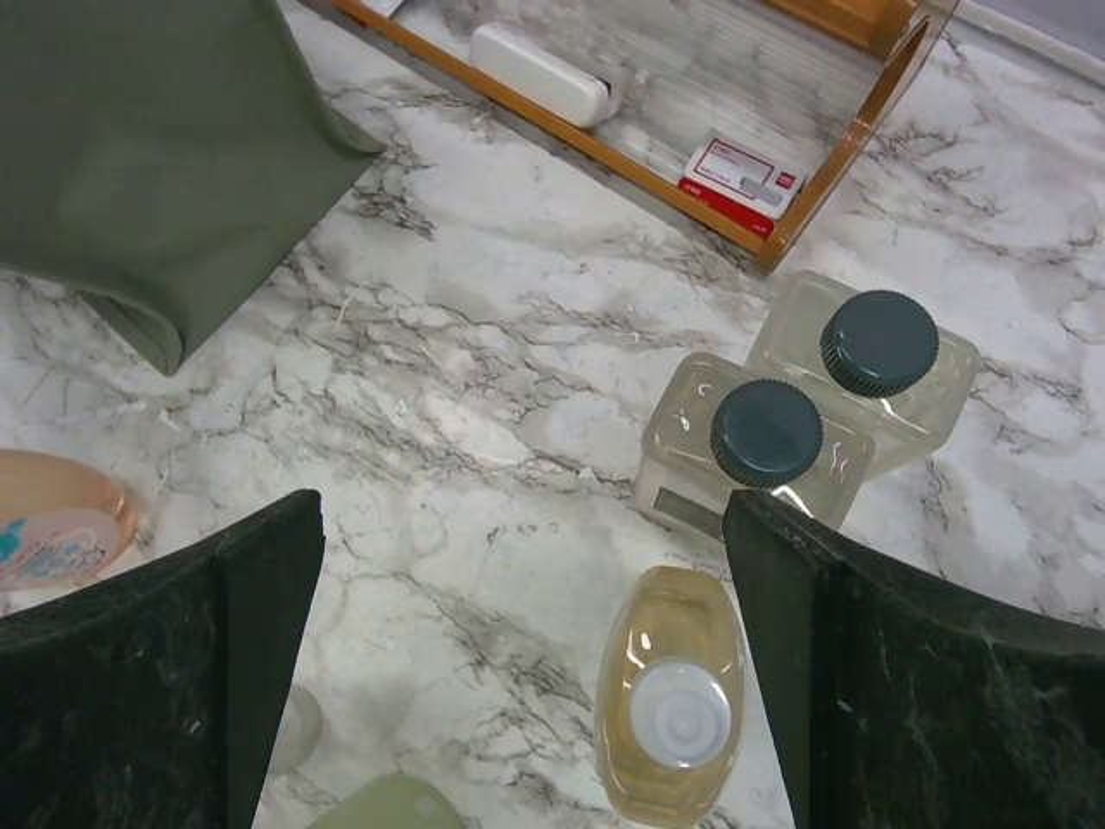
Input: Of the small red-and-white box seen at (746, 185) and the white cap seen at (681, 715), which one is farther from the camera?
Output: the small red-and-white box
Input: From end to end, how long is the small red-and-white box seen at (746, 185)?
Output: approximately 6.6 centimeters
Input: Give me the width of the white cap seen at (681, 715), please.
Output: approximately 2.9 centimeters
